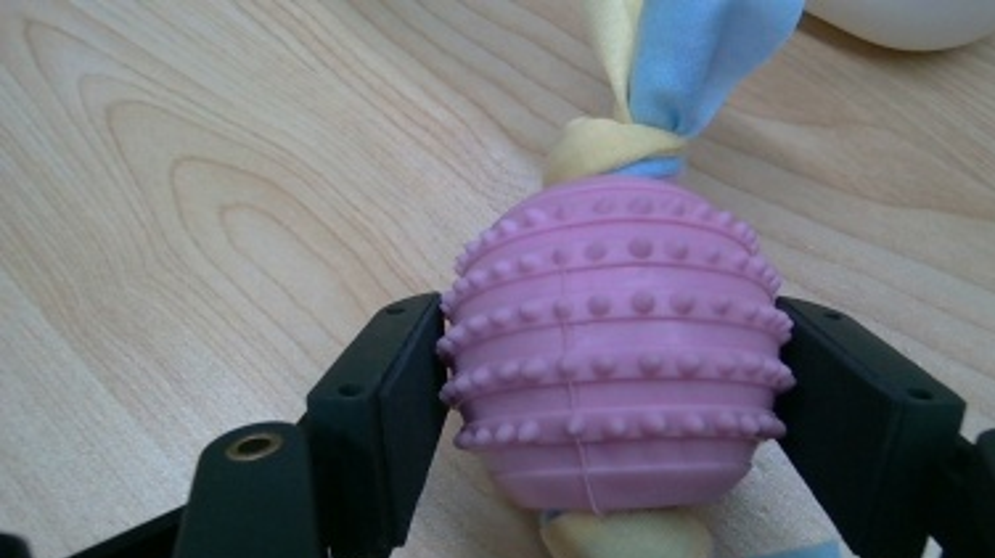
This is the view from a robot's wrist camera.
Find the depth of the pink toy at <620, 331>. Tell me briefly.
=> From the lens, the pink toy at <620, 331> is about 69mm away.
I need the width of the pink toy at <620, 331>. Tell me briefly.
=> The real width of the pink toy at <620, 331> is roughly 49mm.
